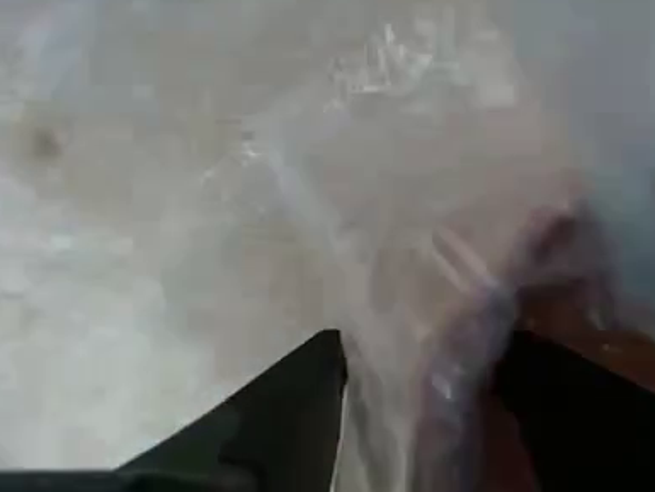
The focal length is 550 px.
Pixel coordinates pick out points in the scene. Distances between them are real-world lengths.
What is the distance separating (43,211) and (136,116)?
3.9 cm

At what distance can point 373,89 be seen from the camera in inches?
6.01

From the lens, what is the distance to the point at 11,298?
0.170m

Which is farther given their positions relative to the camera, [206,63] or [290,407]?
[206,63]

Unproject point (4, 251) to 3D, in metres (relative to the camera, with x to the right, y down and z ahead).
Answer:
(-0.093, 0.002, 0.169)

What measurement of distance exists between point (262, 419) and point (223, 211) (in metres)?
0.100

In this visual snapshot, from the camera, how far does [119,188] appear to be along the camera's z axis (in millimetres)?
164

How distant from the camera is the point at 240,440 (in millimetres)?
64

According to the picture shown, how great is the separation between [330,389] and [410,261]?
0.066m

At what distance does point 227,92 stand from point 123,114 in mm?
30

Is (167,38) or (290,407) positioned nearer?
(290,407)

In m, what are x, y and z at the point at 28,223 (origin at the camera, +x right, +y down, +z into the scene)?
(-0.086, -0.006, 0.168)

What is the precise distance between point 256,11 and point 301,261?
0.231ft

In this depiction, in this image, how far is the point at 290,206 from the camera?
0.521ft

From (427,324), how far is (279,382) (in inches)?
2.66

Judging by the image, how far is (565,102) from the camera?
0.481ft

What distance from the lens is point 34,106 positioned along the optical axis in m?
0.165

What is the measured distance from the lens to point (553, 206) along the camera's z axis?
146 millimetres

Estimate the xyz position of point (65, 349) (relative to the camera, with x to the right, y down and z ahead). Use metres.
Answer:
(-0.077, 0.031, 0.170)

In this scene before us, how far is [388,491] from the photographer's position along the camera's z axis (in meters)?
0.131
